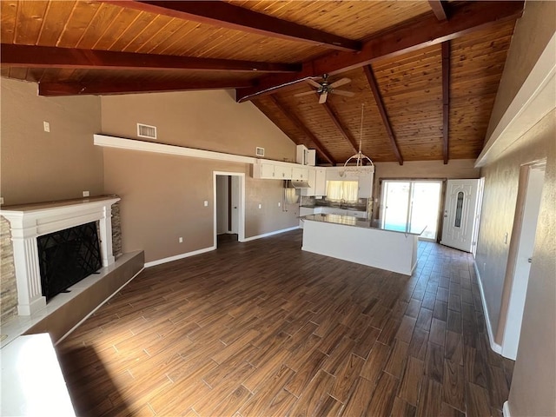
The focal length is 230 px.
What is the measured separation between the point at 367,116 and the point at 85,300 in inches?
261

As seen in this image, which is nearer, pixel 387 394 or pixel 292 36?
pixel 387 394

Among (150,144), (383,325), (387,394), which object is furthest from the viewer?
(150,144)

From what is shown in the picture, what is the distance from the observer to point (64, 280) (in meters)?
2.93

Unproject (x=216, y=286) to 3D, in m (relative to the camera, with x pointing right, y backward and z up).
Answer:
(-1.06, -3.93, -1.35)

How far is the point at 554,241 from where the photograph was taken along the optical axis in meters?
1.34

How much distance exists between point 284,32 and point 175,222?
4.17 meters

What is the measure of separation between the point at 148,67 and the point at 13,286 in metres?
2.83

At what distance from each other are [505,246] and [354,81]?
158 inches

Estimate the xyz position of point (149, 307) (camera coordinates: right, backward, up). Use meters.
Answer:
(-1.83, -3.24, -1.41)

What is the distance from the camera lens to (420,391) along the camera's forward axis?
6.52 feet

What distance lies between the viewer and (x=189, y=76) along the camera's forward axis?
13.1 ft

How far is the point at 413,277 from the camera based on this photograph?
4.45 m

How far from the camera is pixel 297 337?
266cm

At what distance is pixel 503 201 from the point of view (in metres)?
3.10

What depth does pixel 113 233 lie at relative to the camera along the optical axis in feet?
13.1

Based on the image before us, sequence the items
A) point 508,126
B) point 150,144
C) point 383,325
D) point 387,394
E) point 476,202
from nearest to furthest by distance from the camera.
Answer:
point 387,394 → point 508,126 → point 383,325 → point 150,144 → point 476,202

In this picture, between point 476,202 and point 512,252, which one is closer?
point 512,252

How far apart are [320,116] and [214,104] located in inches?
115

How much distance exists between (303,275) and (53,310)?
11.6ft

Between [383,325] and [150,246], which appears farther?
[150,246]

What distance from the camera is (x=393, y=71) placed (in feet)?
14.3

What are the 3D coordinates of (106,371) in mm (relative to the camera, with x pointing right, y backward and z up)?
(-1612, -2127, -1531)
